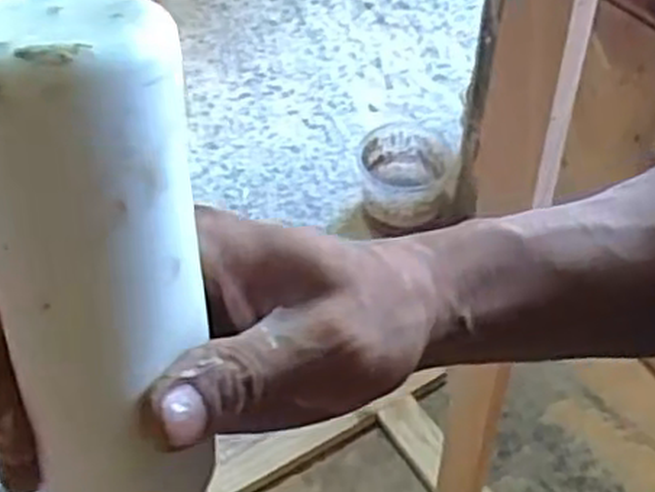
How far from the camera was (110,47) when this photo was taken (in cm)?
18.3

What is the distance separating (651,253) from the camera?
1.148ft

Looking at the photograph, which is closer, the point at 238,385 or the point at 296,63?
the point at 238,385

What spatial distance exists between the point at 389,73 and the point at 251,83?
37.2cm

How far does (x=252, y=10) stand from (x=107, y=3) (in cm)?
236.8

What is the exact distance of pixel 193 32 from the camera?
7.889 feet

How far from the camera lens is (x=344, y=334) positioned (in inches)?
10.10

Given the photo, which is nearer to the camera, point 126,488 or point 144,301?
point 144,301

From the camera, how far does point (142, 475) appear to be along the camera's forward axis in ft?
0.79

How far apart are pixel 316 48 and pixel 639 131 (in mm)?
1197

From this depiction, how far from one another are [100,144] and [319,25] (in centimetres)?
234.1

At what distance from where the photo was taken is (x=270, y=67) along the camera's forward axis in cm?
231.4

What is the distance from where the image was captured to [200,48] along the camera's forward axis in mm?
2361

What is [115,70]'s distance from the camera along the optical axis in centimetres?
18.1

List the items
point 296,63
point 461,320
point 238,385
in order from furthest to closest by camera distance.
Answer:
1. point 296,63
2. point 461,320
3. point 238,385

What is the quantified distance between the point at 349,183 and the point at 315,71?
430mm

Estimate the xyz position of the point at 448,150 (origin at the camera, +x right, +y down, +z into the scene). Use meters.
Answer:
(0.273, -0.217, 1.946)

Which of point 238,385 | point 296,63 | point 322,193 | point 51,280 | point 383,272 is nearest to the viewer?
point 51,280

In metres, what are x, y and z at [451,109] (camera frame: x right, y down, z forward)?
(0.320, -0.352, 2.223)

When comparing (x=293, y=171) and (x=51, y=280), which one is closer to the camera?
(x=51, y=280)

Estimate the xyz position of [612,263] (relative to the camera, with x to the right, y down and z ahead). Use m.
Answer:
(0.114, 0.007, 0.345)

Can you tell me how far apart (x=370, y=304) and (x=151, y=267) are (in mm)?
81
